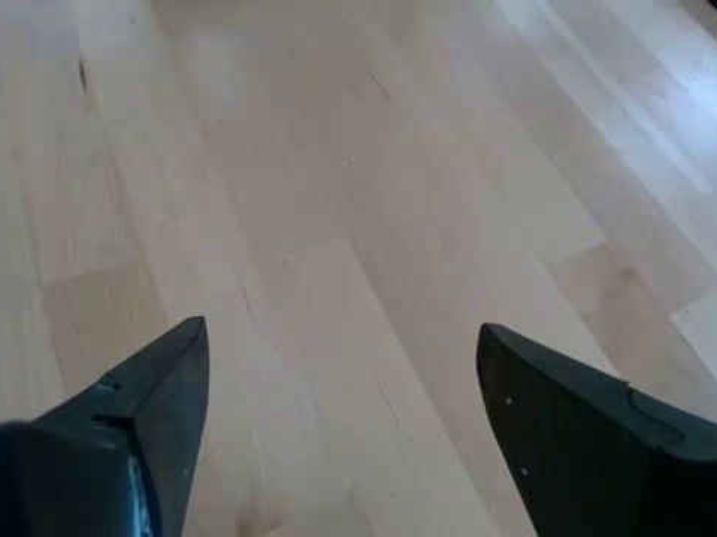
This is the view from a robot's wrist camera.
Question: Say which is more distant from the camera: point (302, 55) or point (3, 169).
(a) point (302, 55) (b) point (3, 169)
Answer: (a) point (302, 55)

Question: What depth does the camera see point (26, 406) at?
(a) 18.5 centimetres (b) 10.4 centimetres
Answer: (a) 18.5 centimetres

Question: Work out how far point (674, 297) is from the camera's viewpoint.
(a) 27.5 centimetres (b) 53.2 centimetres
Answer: (a) 27.5 centimetres

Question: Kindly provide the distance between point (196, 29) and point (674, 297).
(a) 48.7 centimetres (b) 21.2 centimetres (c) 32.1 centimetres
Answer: (c) 32.1 centimetres

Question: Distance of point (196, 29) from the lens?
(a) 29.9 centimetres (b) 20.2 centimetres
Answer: (a) 29.9 centimetres

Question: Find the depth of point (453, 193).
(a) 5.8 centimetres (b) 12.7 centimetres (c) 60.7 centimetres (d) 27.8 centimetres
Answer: (d) 27.8 centimetres

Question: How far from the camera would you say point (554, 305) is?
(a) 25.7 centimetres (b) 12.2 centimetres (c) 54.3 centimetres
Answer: (a) 25.7 centimetres

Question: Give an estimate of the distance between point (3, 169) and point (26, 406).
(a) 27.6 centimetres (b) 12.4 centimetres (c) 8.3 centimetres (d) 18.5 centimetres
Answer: (b) 12.4 centimetres

